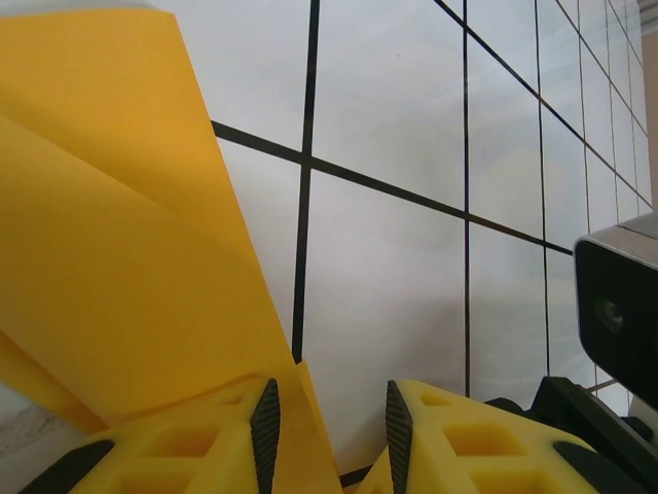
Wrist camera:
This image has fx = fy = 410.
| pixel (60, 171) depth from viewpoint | 7.4 cm |
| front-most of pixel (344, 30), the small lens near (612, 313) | The small lens near (612, 313) |
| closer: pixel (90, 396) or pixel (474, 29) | Pixel (90, 396) |
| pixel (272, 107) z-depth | 12.1 cm |
